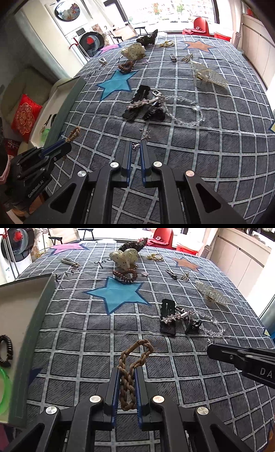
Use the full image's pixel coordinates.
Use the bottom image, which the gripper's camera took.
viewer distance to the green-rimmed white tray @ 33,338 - 17.0cm
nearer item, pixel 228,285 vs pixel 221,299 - Pixel 221,299
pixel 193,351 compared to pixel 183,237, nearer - Pixel 193,351
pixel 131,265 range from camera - 36.6cm
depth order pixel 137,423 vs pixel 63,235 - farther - Pixel 63,235
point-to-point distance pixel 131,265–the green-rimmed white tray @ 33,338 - 31.8cm
